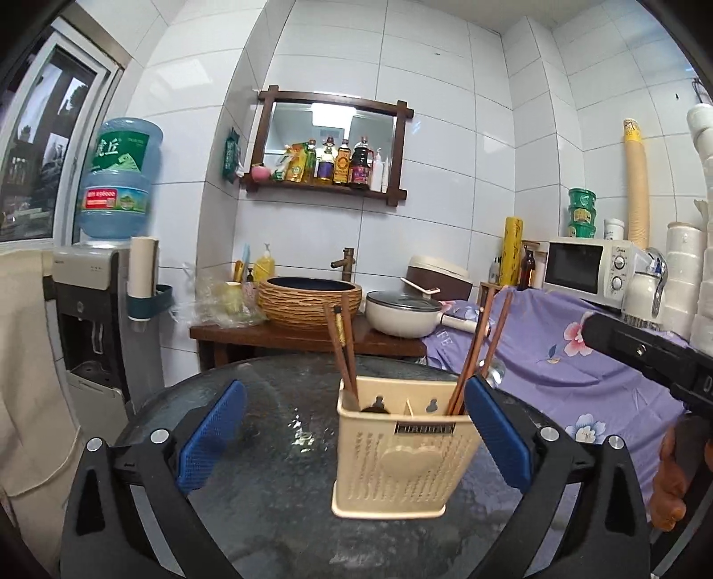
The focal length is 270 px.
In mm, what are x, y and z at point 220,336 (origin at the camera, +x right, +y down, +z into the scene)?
(-433, 116, 797)

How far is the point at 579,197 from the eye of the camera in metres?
0.831

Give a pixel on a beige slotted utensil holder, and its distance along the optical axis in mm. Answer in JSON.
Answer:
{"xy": [388, 450], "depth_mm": 213}

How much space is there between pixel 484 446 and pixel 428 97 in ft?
5.173

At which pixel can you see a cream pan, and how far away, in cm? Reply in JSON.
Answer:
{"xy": [403, 314], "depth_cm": 88.4}

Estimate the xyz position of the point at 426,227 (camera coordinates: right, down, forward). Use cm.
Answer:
(35.2, -35.8, 130.0)

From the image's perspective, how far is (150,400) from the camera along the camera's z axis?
1.203 feet

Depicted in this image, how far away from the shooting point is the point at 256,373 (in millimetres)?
567

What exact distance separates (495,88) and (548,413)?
1.806 m

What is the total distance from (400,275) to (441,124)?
2.864ft

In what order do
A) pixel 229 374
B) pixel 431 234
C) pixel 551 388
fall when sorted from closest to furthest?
pixel 229 374
pixel 551 388
pixel 431 234

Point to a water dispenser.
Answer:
(96, 321)

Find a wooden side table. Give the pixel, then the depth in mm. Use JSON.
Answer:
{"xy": [308, 341], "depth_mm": 832}

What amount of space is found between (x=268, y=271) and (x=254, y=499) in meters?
1.030

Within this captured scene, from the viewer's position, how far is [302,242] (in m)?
1.231

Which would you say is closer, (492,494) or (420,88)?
(492,494)

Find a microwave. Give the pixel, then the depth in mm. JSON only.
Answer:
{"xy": [588, 272], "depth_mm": 764}

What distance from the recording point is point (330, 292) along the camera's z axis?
34.17 inches

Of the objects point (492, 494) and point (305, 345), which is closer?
point (492, 494)

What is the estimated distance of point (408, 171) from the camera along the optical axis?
123.5 centimetres

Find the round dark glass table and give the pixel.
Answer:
(268, 499)

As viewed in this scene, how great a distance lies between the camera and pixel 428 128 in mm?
1201

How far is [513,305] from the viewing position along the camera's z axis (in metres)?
1.057
